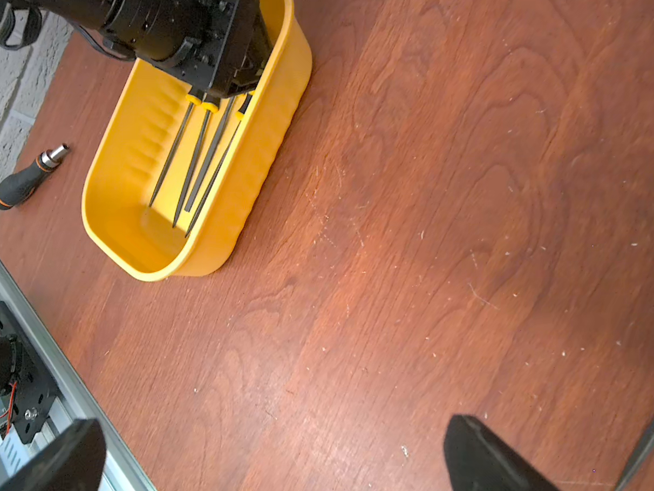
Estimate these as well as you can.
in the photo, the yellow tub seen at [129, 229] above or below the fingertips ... Above
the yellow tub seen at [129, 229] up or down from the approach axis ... Down
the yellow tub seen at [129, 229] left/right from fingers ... Left: 5.9 in
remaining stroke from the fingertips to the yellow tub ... 10.3 in
